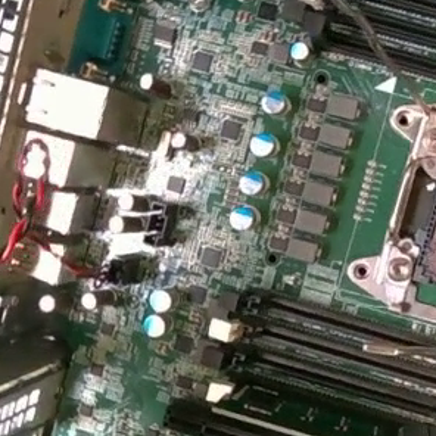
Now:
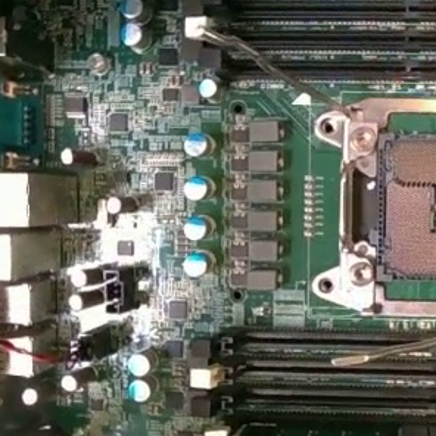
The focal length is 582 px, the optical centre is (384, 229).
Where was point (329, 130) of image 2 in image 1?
[403, 123]
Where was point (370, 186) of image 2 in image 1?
[430, 187]
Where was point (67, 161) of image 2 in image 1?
[145, 86]
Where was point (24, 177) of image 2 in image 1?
[104, 91]
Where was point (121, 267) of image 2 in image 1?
[168, 202]
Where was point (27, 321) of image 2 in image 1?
[65, 230]
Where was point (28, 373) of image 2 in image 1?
[53, 281]
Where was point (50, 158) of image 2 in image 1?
[127, 78]
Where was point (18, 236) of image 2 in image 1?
[77, 145]
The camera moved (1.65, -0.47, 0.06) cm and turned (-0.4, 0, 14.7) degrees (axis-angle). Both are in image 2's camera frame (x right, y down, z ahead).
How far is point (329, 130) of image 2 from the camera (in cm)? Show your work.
Same point in image 1: (403, 123)
Lens distortion: small
With the camera's turn undone = (403, 123) rotated by (0.4, 0, -14.7) degrees = (375, 117)
Disparity in x = 375 - 329 = 46 px
Pixels from centre = 375 - 384 = -9 px
Depth = (focal length * move right - pixels from centre * move ahead) / disparity = (582 * 1.65 - (-9) * 0.06) / 46 = (960.3 - (-0.54)) / 46 = 960.84 / 46 = 20.9 cm
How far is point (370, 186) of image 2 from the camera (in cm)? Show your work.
Same point in image 1: (430, 187)
Lens distortion: small
With the camera's turn undone = (430, 187) rotated by (0.4, 0, -14.7) degrees = (417, 173)
Disparity in x = 417 - 370 = 47 px
Pixels from centre = 417 - 384 = 33 px
Depth = (focal length * move right - pixels from centre * move ahead) / disparity = (582 * 1.65 - 33 * 0.06) / 47 = (960.3 - 1.98) / 47 = 958.32 / 47 = 20.4 cm
